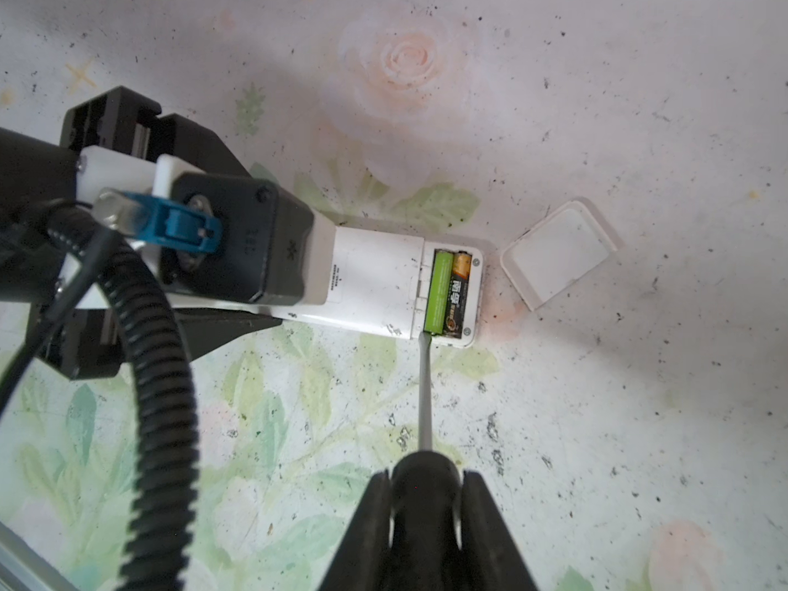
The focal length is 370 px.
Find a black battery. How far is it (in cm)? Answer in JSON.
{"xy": [459, 296], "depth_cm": 20.4}
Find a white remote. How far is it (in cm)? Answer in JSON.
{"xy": [381, 285], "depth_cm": 20.6}
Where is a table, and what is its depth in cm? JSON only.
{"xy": [710, 103], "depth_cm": 20.8}
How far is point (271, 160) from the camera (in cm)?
24.1
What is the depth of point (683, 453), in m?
0.194
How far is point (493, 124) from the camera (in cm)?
22.3
